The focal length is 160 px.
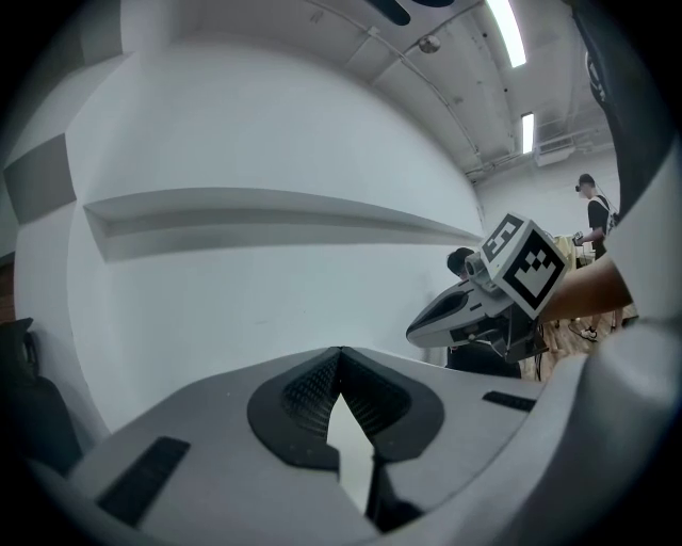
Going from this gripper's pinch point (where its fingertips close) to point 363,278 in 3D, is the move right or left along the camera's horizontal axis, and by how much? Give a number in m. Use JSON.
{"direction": "right", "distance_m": 0.119}

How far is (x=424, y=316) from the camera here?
202mm

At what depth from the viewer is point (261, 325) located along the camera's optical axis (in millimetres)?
530

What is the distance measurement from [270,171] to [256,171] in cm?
4.6

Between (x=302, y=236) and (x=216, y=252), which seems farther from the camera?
(x=302, y=236)

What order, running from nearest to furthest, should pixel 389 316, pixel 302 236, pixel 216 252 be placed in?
pixel 216 252 → pixel 302 236 → pixel 389 316

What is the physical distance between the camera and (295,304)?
0.609 m

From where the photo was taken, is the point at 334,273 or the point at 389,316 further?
the point at 389,316

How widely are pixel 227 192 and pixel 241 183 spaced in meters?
0.051

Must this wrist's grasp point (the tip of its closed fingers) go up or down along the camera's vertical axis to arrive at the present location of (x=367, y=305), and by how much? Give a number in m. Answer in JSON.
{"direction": "down", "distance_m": 0.122}

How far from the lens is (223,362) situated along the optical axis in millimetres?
439

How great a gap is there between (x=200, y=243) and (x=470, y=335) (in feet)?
2.279

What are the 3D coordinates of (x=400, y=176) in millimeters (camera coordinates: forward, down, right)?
(889, -597, 384)

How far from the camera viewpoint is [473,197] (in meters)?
2.475

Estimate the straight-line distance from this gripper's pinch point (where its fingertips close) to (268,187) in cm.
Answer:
51.2

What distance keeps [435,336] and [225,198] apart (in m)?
0.623

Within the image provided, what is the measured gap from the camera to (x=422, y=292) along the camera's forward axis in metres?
1.128

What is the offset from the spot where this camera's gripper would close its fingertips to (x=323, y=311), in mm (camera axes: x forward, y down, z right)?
(561, 120, -75)

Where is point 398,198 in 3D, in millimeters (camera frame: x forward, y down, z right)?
(823, -405, 329)

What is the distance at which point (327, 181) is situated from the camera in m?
0.573

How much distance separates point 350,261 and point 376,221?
1.098 ft

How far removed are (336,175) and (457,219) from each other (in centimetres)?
156.5

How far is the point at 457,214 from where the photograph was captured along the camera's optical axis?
4.898ft

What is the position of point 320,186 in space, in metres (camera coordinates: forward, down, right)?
(0.551, -0.316, -0.069)

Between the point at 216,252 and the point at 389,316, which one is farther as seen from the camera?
the point at 389,316

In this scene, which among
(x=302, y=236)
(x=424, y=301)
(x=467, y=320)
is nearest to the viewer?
(x=467, y=320)

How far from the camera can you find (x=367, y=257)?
2.756 feet
